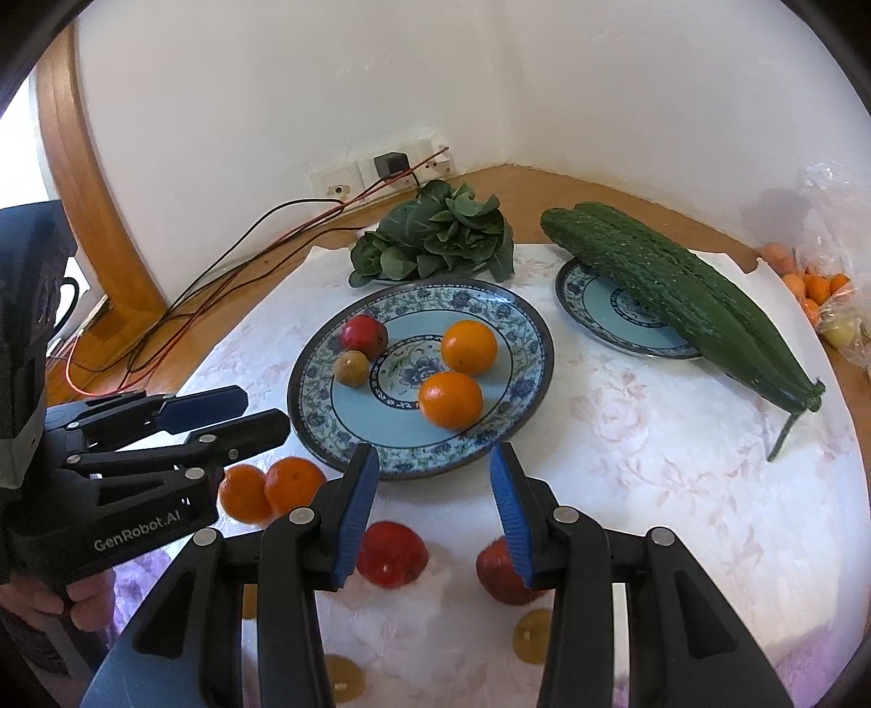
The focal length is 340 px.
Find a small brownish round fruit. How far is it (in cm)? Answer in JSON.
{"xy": [351, 366], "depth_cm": 21.1}
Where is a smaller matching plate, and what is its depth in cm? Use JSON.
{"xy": [594, 316], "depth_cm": 22.8}
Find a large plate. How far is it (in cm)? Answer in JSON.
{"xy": [523, 327], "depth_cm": 22.2}
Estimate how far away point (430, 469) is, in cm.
15.8
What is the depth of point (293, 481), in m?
0.151
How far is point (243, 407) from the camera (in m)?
0.172
